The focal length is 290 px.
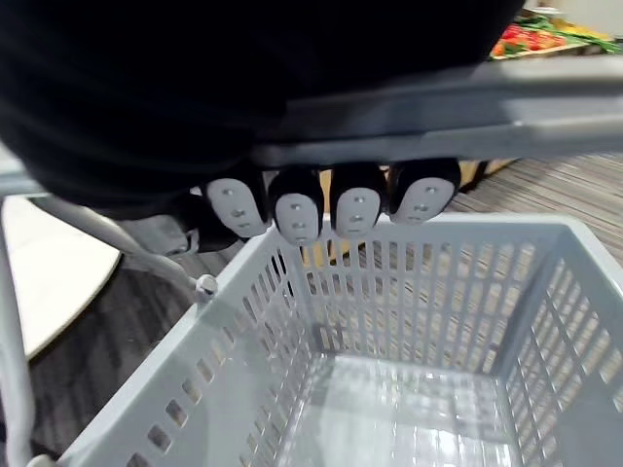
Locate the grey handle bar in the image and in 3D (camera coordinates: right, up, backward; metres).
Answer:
[439,112], at (0.027, 0.026, -0.058)

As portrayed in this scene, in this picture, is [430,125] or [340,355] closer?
[430,125]

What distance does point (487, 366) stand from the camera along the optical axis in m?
0.305

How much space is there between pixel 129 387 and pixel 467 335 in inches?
12.48

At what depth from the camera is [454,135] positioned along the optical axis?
0.062 m

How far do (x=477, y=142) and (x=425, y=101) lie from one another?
0.016 meters

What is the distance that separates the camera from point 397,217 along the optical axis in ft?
0.277

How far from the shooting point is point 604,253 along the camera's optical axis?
18.3 cm

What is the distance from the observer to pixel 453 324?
327 millimetres

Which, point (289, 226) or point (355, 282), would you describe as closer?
point (289, 226)

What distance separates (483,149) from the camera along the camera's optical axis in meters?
0.063

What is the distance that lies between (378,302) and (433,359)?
0.093 metres

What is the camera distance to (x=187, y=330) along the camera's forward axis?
0.178 meters

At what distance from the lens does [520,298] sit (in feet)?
0.826

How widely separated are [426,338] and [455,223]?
0.140 m

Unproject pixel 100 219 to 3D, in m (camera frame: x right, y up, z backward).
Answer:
(-0.069, 0.008, -0.099)

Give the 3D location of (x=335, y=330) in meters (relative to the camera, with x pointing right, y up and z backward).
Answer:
(0.038, -0.102, -0.344)

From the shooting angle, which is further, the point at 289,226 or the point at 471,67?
the point at 289,226
